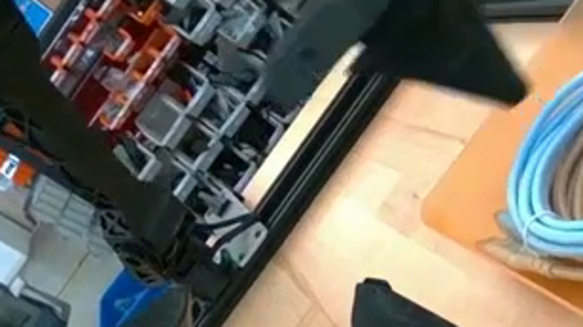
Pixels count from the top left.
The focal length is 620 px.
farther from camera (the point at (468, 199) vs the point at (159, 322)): The point at (468, 199)
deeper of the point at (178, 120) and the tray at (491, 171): The point at (178, 120)
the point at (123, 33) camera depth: 87.8 inches
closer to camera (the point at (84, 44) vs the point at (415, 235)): The point at (415, 235)
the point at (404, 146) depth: 23.3 inches
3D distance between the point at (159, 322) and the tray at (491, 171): 17.0 inches
